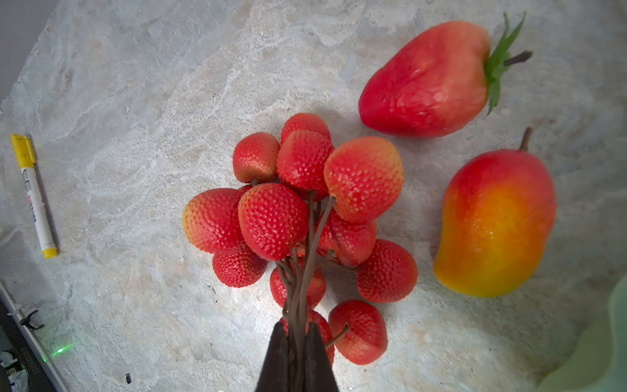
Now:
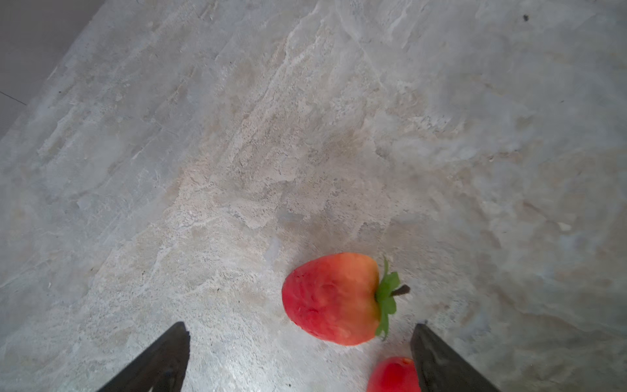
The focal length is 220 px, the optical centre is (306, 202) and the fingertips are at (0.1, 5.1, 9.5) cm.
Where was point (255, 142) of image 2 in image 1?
out of view
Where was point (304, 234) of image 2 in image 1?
[387, 49]
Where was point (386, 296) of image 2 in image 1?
[499, 65]
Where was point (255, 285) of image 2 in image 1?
[328, 104]
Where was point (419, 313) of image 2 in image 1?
[514, 128]
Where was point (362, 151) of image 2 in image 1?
out of view
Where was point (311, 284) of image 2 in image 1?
[405, 58]
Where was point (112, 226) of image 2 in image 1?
[183, 52]
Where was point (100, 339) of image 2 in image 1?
[175, 156]
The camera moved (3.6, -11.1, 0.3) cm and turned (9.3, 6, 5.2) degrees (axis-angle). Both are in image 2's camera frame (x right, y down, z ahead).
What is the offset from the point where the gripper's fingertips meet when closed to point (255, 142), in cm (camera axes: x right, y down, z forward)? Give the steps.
In image 1: out of view, so can't triangulate
Depth by eye: about 20.9 cm
Right of the camera: about -4.9 cm
Down from the camera: about -5.3 cm
Offset = (right, down, depth) - fingertips = (-4.9, -5.3, 20.9) - (0.1, 5.1, 9.5) = (-5.0, -10.4, 11.4) cm
Would the fingertips close on that exact spot? no
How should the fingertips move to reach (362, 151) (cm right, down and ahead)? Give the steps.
In image 1: out of view, so can't triangulate
Depth by eye: about 19.2 cm
Right of the camera: about 4.9 cm
Down from the camera: about -4.1 cm
Offset = (right, down, depth) - fingertips = (4.9, -4.1, 19.2) - (0.1, 5.1, 9.5) = (4.8, -9.2, 9.7) cm
Would the fingertips close on that exact spot? no
